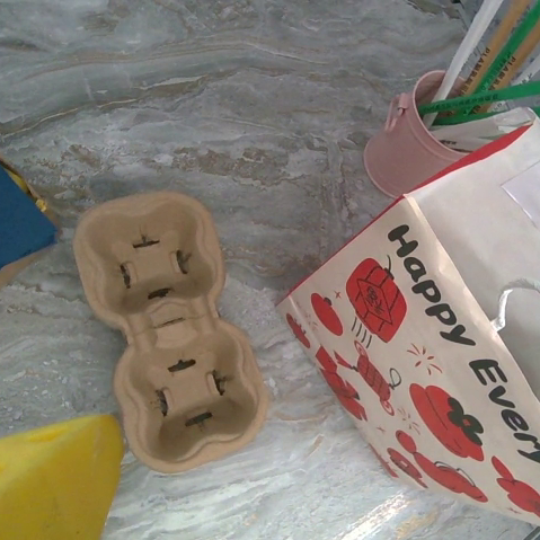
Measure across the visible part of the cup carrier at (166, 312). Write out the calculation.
Real span ~ 21.0 cm
Opposite edges: (134, 196), (209, 460)
Span in the image = sqrt((209 - 134)**2 + (460 - 196)**2) = 274 px
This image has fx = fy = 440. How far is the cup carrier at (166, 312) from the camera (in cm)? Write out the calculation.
Depth = focal length * real span / span in the image = 440 * 21.0 / 274 = 33.7 cm
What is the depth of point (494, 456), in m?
0.241
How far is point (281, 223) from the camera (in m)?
0.463
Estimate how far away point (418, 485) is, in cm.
38.5
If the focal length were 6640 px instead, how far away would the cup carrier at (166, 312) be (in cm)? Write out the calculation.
Depth = focal length * real span / span in the image = 6640 * 21.0 / 274 = 508.9 cm
